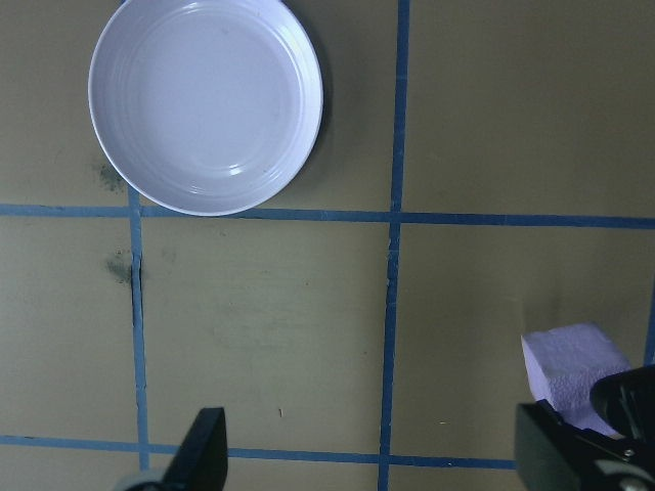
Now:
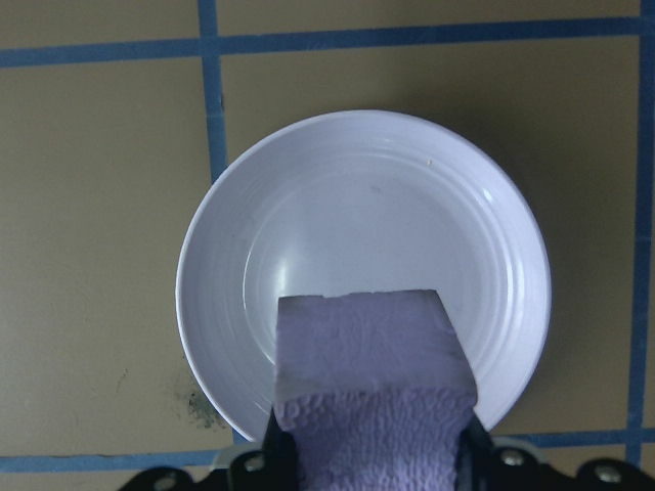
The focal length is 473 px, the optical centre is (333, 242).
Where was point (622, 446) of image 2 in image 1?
[387, 224]
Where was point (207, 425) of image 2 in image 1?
[111, 188]
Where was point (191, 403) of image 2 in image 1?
[102, 173]
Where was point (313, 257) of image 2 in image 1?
[183, 74]
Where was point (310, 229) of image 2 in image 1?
[182, 55]
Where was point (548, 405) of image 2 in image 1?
[336, 190]
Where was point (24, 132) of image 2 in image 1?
out of view
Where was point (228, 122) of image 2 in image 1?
out of view
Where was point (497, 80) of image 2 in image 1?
out of view
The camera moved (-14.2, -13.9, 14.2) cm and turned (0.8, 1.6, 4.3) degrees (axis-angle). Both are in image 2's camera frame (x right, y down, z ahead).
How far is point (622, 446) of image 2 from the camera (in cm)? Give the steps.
Same point in image 1: (387, 224)
Lens distortion: small
Corrected for the turn = (387, 224) rotated by (-0.8, -1.6, -4.3) degrees = (372, 227)
Parallax in x = 372 - 622 = -250 px
Pixels from centre = 372 - 333 = 39 px
Depth = (focal length * move right - pixels from centre * move ahead) / parallax = (473 * (-14.2) - 39 * 14.2) / (-250) = (-6716.6 - 553.8) / (-250) = -7270.4 / (-250) = 29.1 cm
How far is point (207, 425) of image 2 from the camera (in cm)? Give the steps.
Same point in image 1: (111, 188)
Lens distortion: small
Corrected for the turn = (111, 188) rotated by (-0.8, -1.6, -4.3) degrees = (92, 211)
Parallax in y = 211 - 425 = -214 px
Pixels from centre = 211 - 242 = -31 px
Depth = (focal length * move down - pixels from centre * move ahead) / parallax = (473 * (-13.9) - (-31) * 14.2) / (-214) = (-6574.7 - (-440.2)) / (-214) = -6134.5 / (-214) = 28.7 cm
